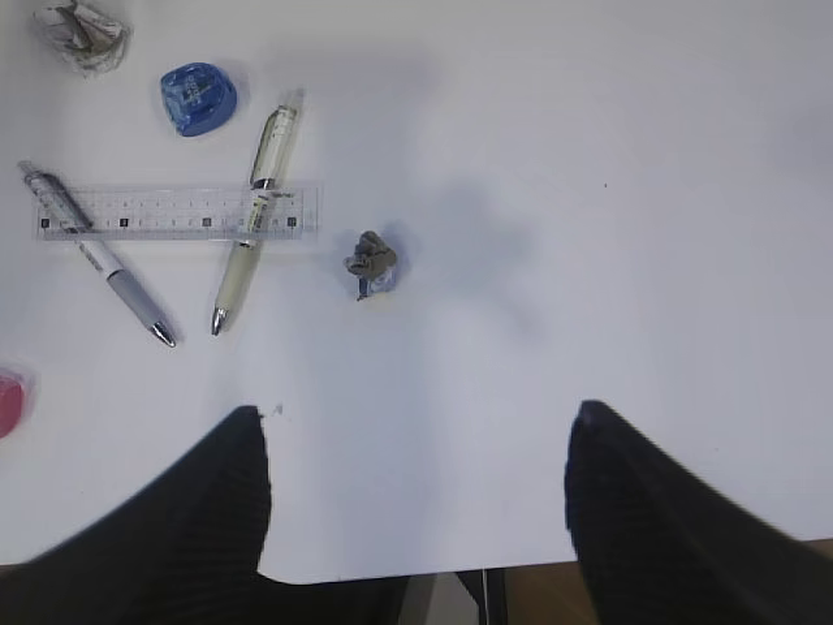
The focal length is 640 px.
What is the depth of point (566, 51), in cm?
36.3
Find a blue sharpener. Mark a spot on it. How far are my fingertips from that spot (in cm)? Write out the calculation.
Where the fingertips would meet: at (412, 421), depth ≈ 12.1 cm
Blue sharpener: at (198, 91), depth ≈ 37.0 cm
Ahead = object depth − fingertip depth = 37.0 − 12.1 = 24.9 cm
Right of the fingertips ≈ -12.6 cm
Down from the fingertips ≈ -13.8 cm
Straight-line distance = √(ahead² + right² + down²) = √(24.9² + (-12.6)² + (-13.8)²) = 31.1 cm
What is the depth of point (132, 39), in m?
0.397
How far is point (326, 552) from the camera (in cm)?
35.9
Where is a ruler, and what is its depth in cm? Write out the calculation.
Position in the image: (125, 214)
Edges: (34, 212), (318, 212)
Size in the image = 318 − 34 = 284 px
Physical size ≈ 17.3 cm
Depth = focal length × physical size / size in the image = 640 × 17.3 / 284 = 39.0 cm
